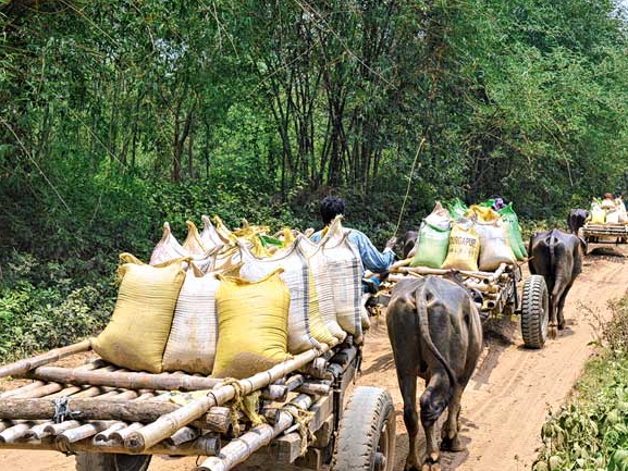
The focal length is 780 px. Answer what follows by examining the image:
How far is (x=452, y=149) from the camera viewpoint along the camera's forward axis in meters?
14.4

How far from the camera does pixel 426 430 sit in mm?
5313

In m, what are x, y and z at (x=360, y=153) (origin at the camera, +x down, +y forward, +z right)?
(-1.53, 14.58, 0.88)

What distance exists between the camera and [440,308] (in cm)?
540

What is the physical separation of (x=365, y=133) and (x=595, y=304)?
4.85 m

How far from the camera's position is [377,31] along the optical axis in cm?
1301

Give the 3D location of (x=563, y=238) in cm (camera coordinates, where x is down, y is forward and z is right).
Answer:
(4, 998, 320)

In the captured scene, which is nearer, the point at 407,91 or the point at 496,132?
the point at 407,91

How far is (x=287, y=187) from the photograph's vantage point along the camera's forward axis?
559 inches

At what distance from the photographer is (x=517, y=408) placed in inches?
277

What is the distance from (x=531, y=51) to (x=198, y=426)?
1490 cm

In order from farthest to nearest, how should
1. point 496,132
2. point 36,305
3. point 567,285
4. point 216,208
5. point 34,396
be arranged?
point 496,132, point 216,208, point 567,285, point 36,305, point 34,396

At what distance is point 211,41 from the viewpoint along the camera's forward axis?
34.8 ft

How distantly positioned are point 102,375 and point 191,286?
2.26 feet

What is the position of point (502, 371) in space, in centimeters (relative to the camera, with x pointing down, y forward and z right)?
(144, 822, 200)

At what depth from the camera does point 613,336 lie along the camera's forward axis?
27.9 feet

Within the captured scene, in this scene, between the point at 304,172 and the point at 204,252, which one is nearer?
the point at 204,252

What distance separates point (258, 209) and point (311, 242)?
7.44 metres

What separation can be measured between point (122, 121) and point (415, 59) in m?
5.25

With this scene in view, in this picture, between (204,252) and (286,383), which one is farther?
(204,252)

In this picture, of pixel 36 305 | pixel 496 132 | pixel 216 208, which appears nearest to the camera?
pixel 36 305

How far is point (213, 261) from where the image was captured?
4821 millimetres

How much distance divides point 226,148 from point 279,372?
1213 centimetres
